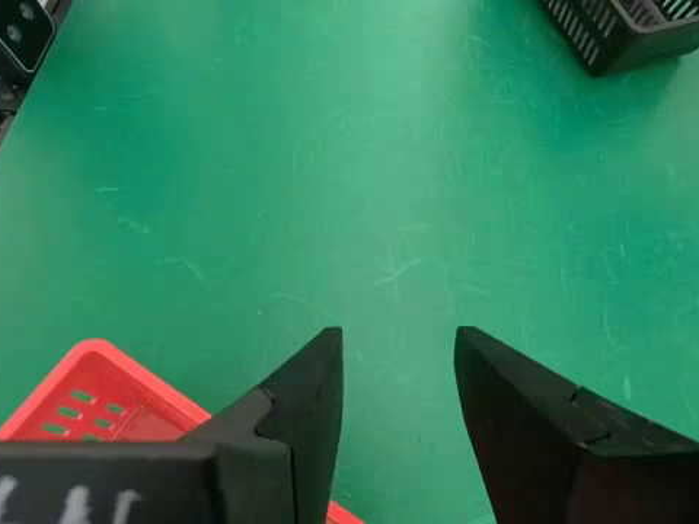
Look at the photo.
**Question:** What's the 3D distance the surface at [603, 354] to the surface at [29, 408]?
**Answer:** 25.4 centimeters

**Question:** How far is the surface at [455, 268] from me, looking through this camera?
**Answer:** 25.6 centimeters

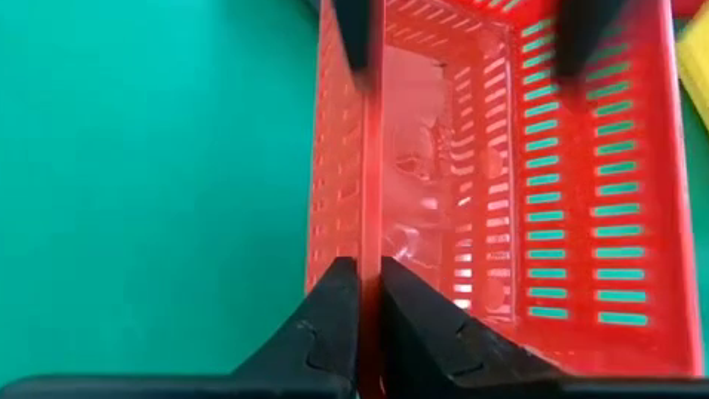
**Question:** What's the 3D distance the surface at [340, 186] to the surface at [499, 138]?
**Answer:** 9.0 centimeters

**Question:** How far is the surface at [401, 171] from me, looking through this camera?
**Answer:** 17.4 centimeters

